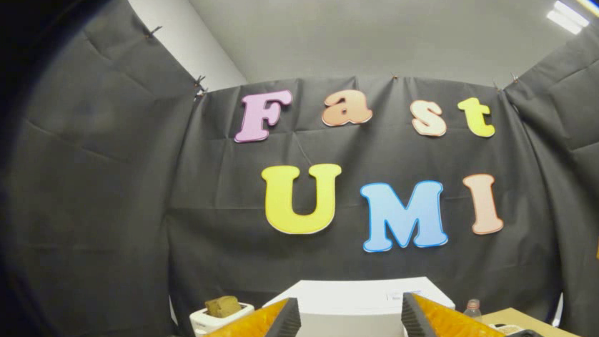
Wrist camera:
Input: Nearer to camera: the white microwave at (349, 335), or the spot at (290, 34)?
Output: white microwave at (349, 335)
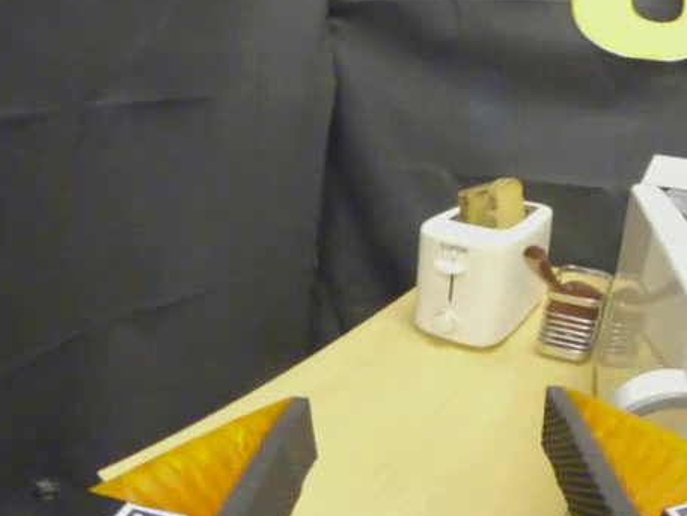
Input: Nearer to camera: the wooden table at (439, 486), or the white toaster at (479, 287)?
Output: wooden table
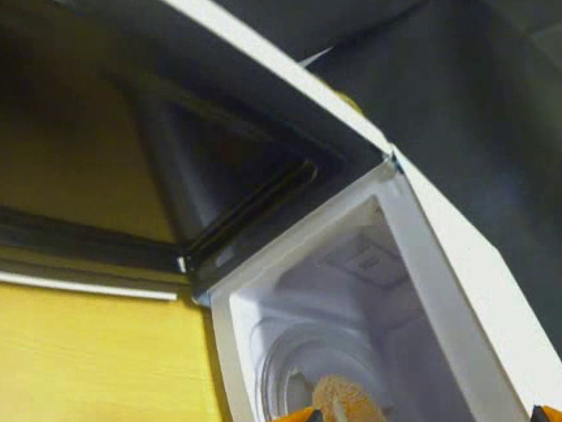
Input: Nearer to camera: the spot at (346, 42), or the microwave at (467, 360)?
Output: microwave at (467, 360)
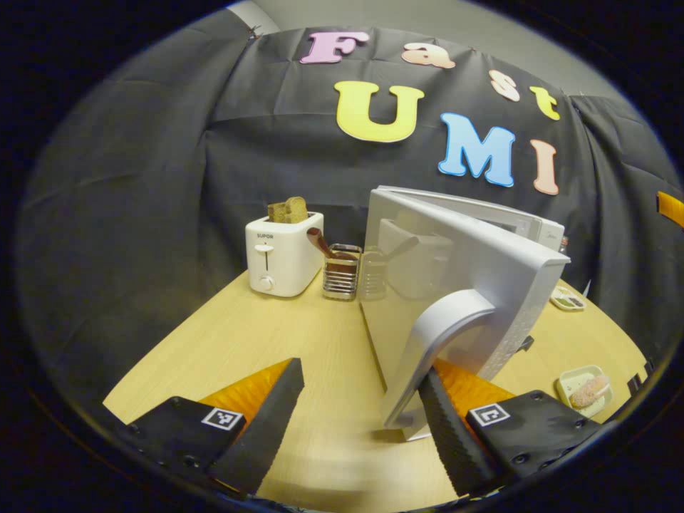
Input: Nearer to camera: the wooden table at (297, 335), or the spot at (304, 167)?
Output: wooden table at (297, 335)
